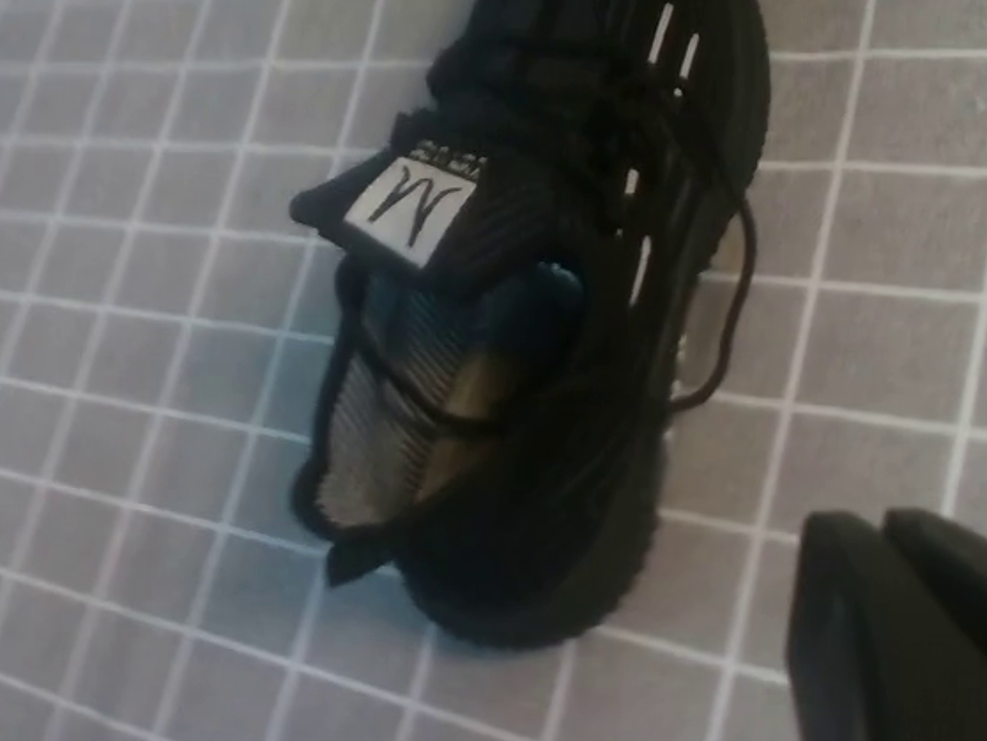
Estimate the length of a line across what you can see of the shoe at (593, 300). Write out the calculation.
Actual size ≈ 12.9 cm
Endpoints: (340, 300), (743, 300)
Size in the image = 743 - 340 = 403 px
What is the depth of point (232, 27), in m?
0.478
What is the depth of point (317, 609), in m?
0.374
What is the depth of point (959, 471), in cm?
30.1
